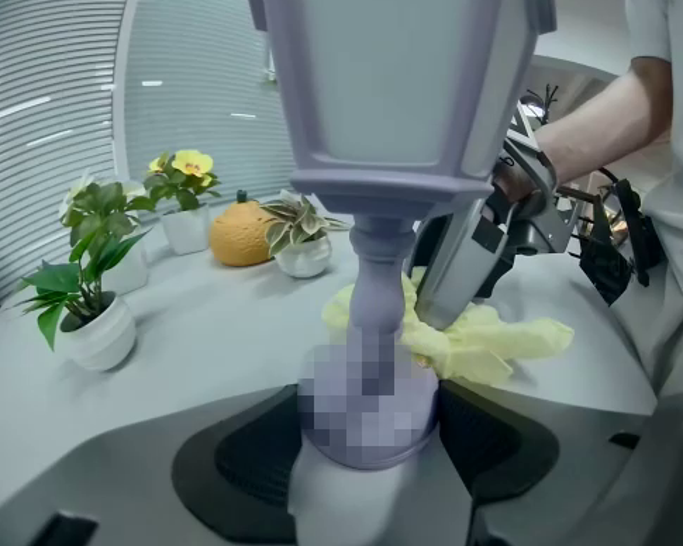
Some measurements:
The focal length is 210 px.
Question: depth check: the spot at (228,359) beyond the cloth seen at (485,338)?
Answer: yes

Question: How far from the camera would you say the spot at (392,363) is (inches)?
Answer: Close to 2.9 inches.

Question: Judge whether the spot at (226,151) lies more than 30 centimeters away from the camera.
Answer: yes

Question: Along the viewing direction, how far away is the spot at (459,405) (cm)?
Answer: Looks like 6.4 centimeters.

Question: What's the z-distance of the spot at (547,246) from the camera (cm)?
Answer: 12.2 centimeters, roughly.

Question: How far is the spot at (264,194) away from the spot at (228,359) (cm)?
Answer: Straight line: 88.6 centimeters.

